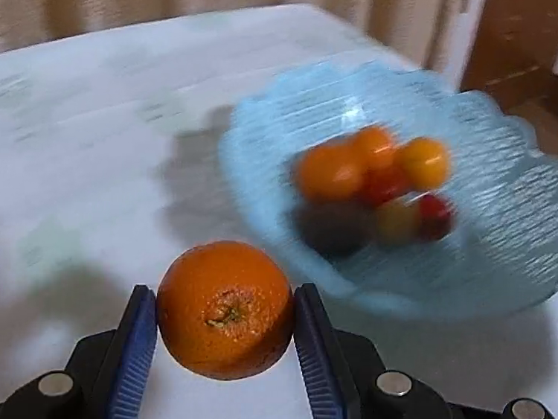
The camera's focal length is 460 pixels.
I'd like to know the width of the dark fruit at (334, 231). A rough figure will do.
3 centimeters
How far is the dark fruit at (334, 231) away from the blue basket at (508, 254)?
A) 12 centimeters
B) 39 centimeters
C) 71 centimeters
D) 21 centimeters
A) 12 centimeters
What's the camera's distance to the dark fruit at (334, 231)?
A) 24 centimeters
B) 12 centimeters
A) 24 centimeters
